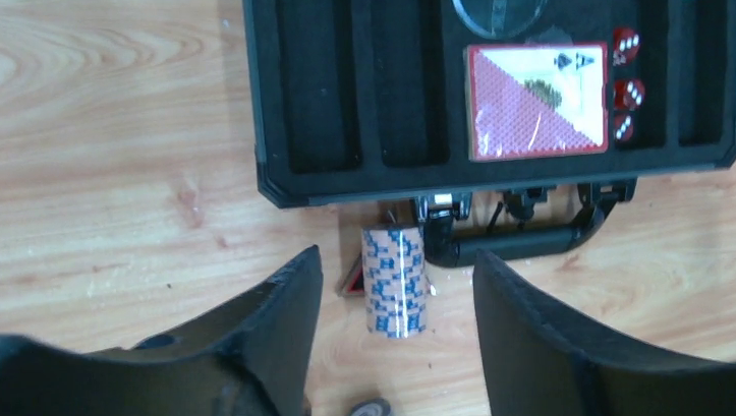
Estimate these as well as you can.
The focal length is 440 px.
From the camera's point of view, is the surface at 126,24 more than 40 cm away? No.
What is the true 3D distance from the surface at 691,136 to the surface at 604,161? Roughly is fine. It comes to 10 cm.
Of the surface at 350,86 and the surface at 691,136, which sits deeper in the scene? I think the surface at 691,136.
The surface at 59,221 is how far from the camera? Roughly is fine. The depth is 28 cm.
